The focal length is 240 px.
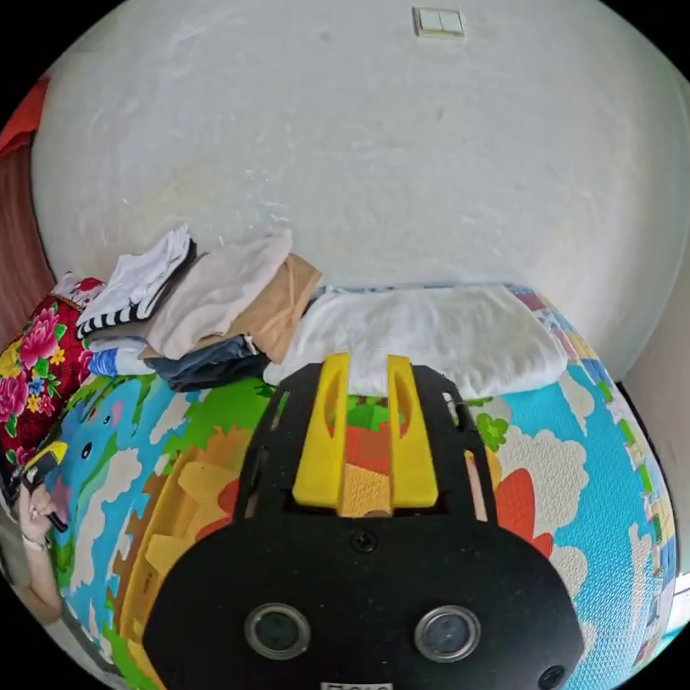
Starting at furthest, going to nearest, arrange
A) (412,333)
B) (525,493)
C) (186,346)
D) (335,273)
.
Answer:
(335,273), (412,333), (186,346), (525,493)

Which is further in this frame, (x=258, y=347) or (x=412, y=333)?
(x=412, y=333)

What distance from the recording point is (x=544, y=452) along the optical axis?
0.921ft

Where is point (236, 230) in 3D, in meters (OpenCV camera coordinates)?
(-0.360, -0.372, 0.699)

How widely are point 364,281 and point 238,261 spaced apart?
1.268 ft

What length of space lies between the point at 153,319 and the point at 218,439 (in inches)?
15.80

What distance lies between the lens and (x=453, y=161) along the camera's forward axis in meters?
0.471

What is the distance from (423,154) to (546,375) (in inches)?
23.39

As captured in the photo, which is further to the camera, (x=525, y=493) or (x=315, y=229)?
(x=315, y=229)

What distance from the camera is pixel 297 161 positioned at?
21.20 inches

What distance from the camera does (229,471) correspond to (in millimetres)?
361

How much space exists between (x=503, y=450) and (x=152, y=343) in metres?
0.768

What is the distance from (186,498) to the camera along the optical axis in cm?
32.2

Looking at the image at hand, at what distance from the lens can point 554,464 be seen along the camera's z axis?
259 millimetres

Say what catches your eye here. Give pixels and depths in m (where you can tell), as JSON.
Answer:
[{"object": "wall", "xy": [361, 157], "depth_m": 0.511}, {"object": "red floral cushion", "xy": [27, 375]}, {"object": "stacked clothes", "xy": [209, 308], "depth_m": 0.469}]

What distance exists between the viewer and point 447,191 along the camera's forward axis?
1.738 ft

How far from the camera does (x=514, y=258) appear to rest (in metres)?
0.604

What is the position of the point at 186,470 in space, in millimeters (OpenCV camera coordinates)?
(-309, 232, 368)
